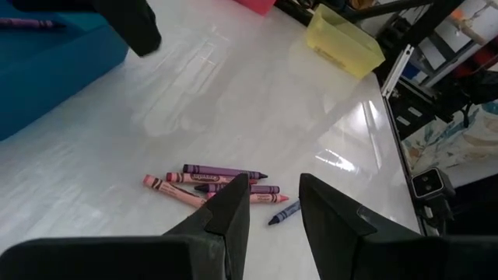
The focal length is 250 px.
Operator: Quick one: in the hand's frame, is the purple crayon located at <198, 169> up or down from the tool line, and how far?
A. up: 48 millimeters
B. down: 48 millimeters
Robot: B
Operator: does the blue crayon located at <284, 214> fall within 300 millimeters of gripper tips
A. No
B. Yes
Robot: B
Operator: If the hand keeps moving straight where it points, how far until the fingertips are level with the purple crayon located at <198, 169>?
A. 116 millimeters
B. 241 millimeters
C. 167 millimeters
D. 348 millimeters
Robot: A
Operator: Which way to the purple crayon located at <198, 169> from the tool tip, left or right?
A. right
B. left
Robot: B
